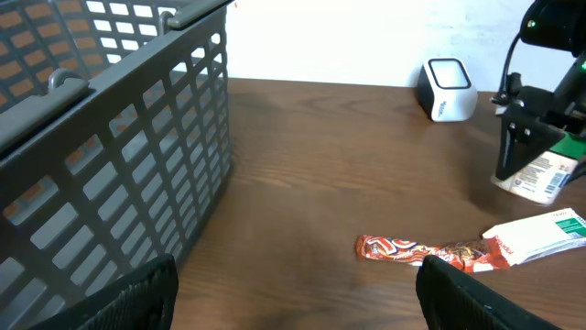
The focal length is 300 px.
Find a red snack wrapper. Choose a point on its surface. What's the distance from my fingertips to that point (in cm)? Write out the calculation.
Where the fingertips would meet: at (293, 270), depth ≈ 9.5 cm
Red snack wrapper: at (472, 256), depth ≈ 35.4 cm
Forward = object depth − fingertip depth = 35.4 − 9.5 = 25.9 cm
Right of the fingertips ≈ 21.3 cm
Down from the fingertips ≈ 7.5 cm
Distance = √(forward² + right² + down²) = √(25.9² + 21.3² + 7.5²) = 34.4 cm
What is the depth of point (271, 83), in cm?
70.0
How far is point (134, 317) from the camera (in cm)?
7.3
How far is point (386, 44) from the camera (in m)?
0.636
